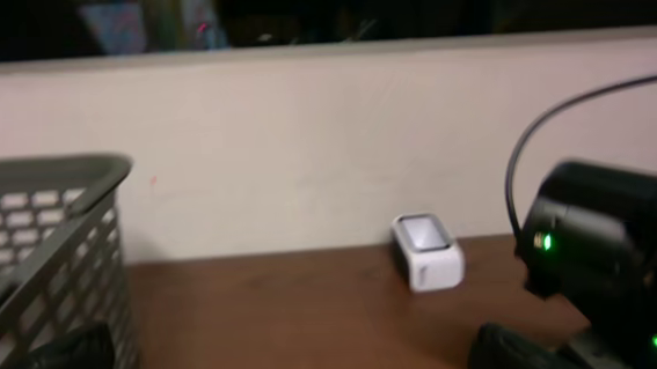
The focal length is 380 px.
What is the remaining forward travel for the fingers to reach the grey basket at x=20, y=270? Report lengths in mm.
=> Around 110 millimeters forward.
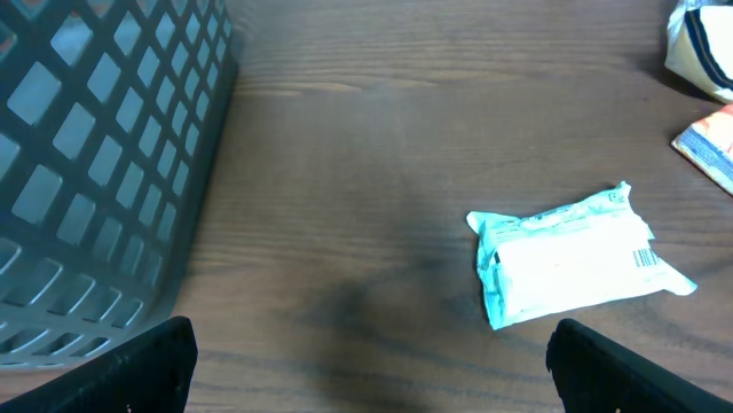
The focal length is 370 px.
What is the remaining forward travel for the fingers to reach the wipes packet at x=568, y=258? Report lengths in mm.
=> Around 129 millimeters forward.
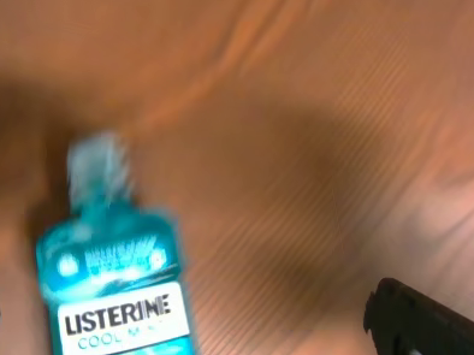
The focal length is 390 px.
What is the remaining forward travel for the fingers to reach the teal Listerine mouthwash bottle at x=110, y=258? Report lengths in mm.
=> Around 78 millimeters forward.
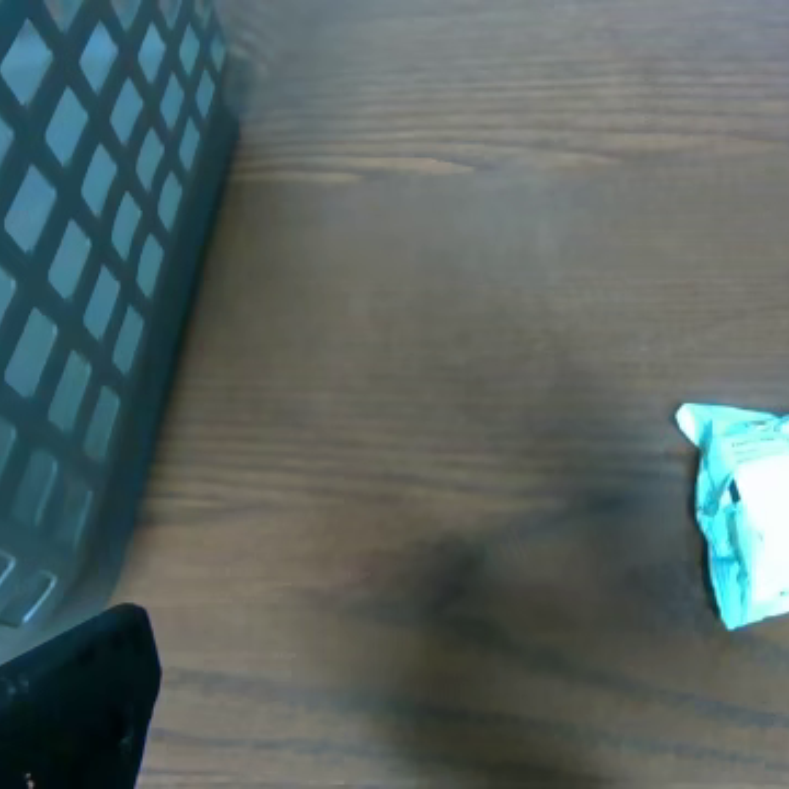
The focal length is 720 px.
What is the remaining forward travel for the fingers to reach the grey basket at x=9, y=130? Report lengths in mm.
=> Around 141 millimeters forward.
